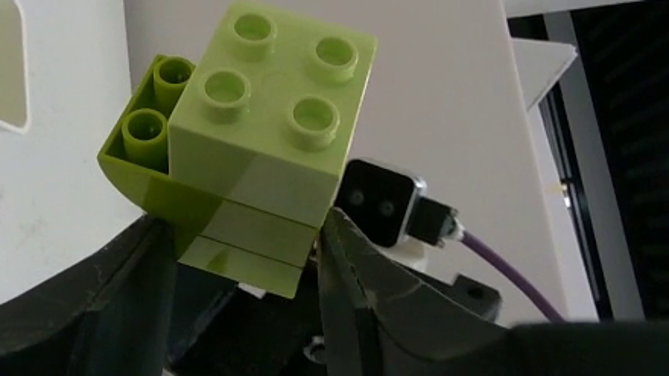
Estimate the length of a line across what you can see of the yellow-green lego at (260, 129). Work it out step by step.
Physical size: about 3.9 cm
Edge pixels: (239, 202), (295, 13)
Size in pixels = sqrt((295 - 239)^2 + (202 - 13)^2) = 197 px
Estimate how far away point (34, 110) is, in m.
0.531
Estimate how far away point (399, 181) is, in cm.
31.6
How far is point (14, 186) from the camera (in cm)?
47.9
